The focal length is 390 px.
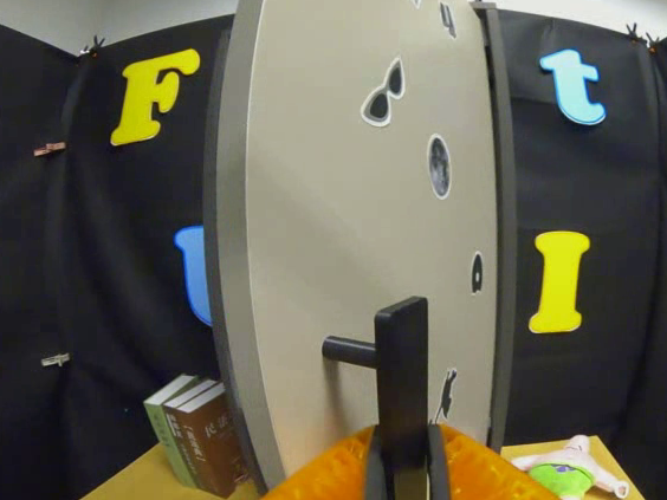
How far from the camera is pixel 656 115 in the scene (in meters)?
0.510

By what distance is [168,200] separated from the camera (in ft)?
1.776

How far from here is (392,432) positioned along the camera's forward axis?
10.7 centimetres

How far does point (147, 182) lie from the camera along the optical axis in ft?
1.764

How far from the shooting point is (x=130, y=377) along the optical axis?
559 millimetres

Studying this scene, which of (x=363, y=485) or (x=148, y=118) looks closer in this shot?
(x=363, y=485)

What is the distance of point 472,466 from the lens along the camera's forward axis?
91 millimetres

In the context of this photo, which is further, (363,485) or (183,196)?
(183,196)

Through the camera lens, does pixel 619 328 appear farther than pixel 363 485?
Yes

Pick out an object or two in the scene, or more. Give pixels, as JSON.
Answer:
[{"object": "door", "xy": [341, 210]}]

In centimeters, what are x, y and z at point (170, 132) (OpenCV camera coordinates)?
(-25.8, -20.2, 52.8)

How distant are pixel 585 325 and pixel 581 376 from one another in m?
0.119

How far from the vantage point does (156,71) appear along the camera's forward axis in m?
0.519

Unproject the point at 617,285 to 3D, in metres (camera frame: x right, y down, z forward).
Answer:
(0.512, 0.073, 0.548)

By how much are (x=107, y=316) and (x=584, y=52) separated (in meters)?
1.006

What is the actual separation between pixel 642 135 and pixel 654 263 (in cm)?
29.0

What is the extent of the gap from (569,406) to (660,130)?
2.165 feet

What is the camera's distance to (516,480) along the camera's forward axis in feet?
0.256
